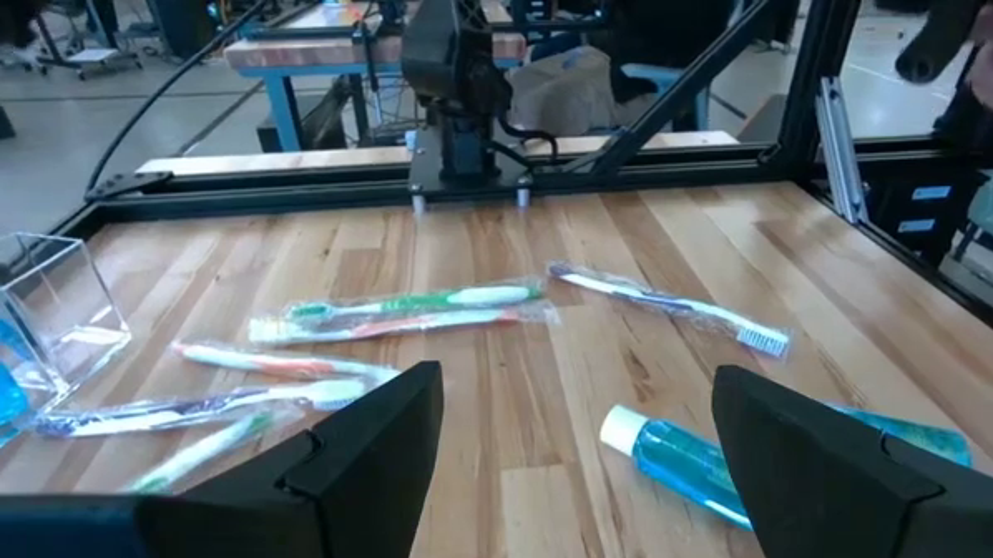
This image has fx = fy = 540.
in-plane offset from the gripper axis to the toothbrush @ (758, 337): right 14 centimeters / down 9 centimeters
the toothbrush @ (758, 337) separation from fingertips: 29 centimeters
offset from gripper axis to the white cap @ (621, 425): right 4 centimeters / down 10 centimeters
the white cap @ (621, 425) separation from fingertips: 19 centimeters
